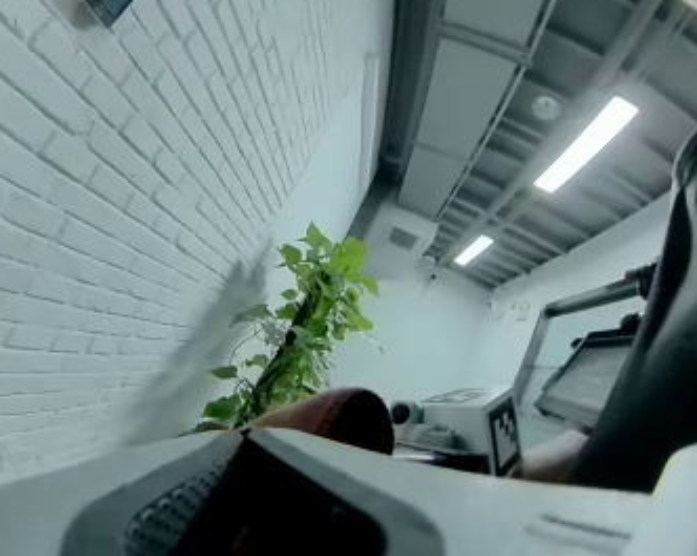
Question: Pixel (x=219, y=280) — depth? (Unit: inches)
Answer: The estimated depth of pixel (x=219, y=280) from the camera is 47.6 inches.

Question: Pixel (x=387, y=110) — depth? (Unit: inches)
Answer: The estimated depth of pixel (x=387, y=110) from the camera is 132.6 inches.

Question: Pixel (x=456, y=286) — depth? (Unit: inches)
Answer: The estimated depth of pixel (x=456, y=286) from the camera is 227.8 inches.

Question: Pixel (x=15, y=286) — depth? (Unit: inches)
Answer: The estimated depth of pixel (x=15, y=286) from the camera is 14.5 inches.

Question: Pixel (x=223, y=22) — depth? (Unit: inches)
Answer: The estimated depth of pixel (x=223, y=22) from the camera is 24.7 inches.

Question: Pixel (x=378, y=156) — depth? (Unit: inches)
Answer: The estimated depth of pixel (x=378, y=156) from the camera is 157.0 inches.

